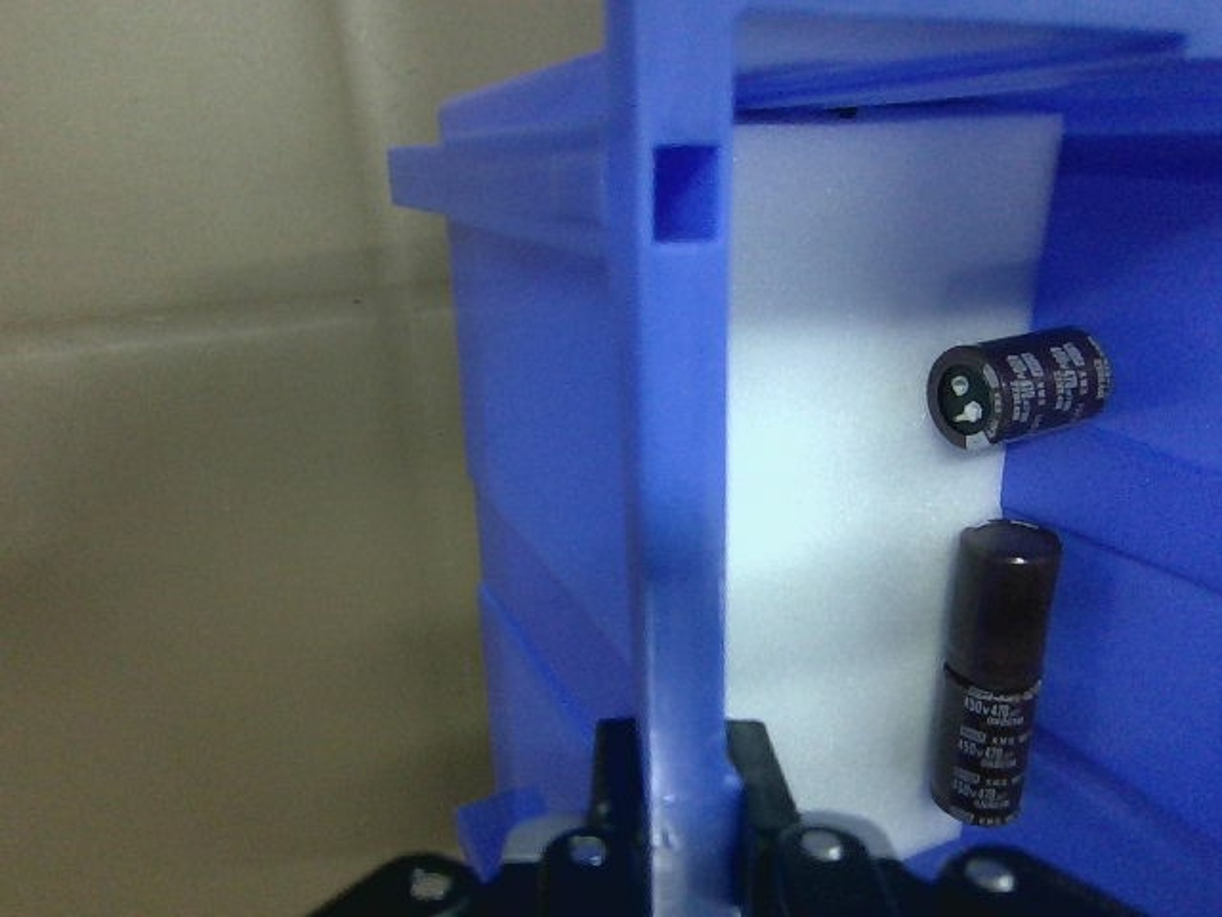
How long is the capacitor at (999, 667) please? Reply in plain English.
close to 9.4cm
